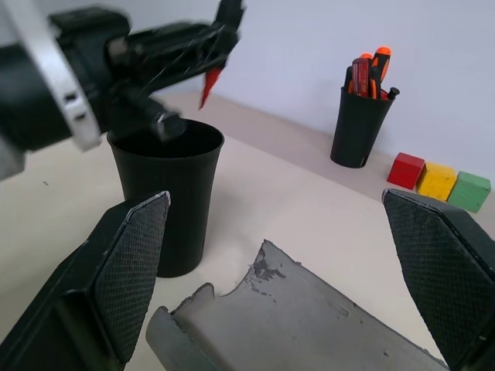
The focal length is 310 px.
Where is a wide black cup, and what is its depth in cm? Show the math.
Location: (358, 144)
Edge pixels: (351, 167), (367, 97)
Size in the image = √((367 − 351)² + (167 − 97)²) = 72 px
Physical size ≈ 10.8 cm
Distance from the camera = focal length × physical size / size in the image = 310 × 10.8 / 72 = 46.5 cm
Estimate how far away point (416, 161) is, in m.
0.451
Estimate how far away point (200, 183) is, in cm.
20.8
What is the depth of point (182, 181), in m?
0.190
